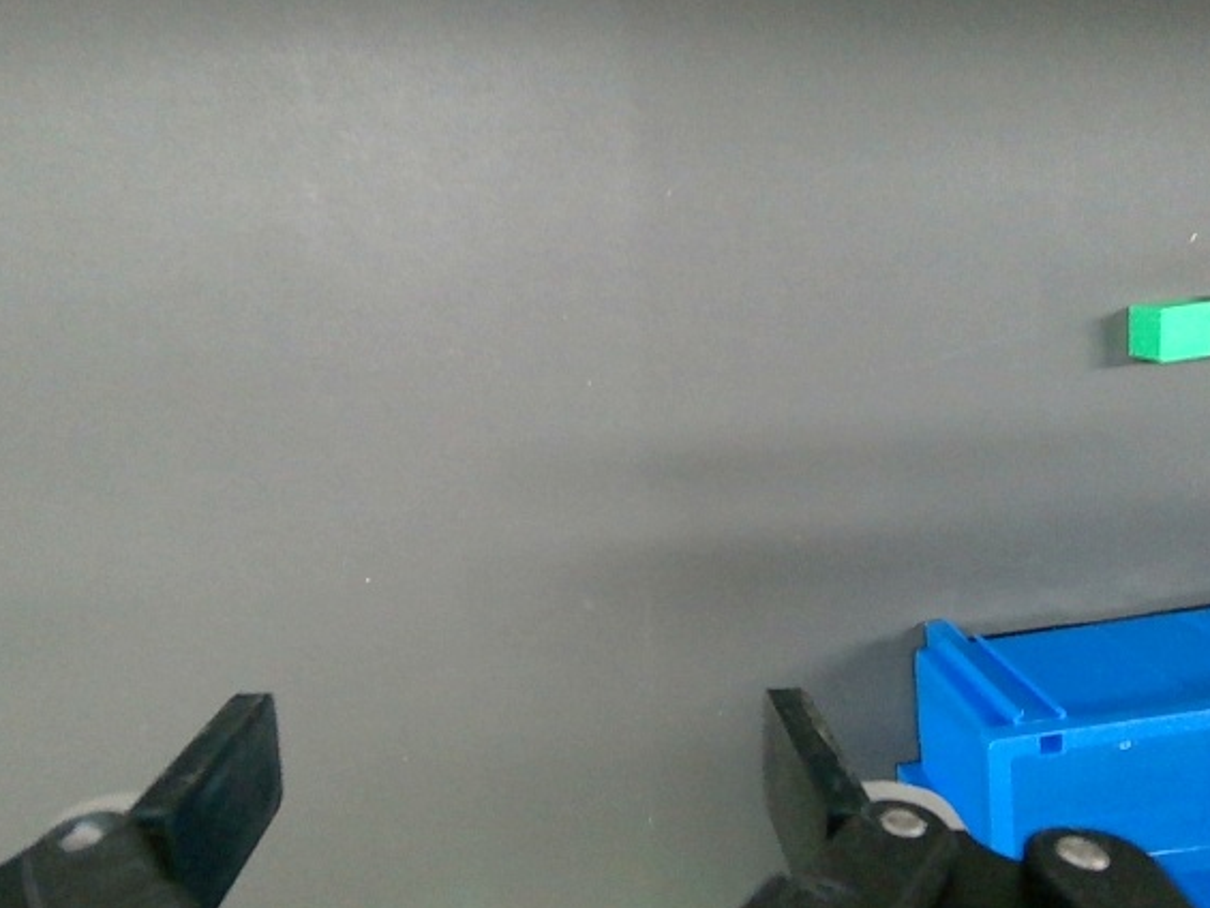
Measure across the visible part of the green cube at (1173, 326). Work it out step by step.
Actual span ≈ 3.6 cm
Opposite edges: (1172, 304), (1175, 360)
Apparent span = sqrt((1175 - 1172)^2 + (360 - 304)^2) = 56 px
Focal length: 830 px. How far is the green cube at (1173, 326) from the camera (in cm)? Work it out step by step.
Depth = focal length * actual span / apparent span = 830 * 3.6 / 56 = 53.4 cm
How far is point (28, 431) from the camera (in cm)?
56.8
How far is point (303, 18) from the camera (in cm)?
51.6
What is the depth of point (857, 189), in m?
0.54
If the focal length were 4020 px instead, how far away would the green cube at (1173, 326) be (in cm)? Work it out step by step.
Depth = focal length * actual span / apparent span = 4020 * 3.6 / 56 = 258.4 cm
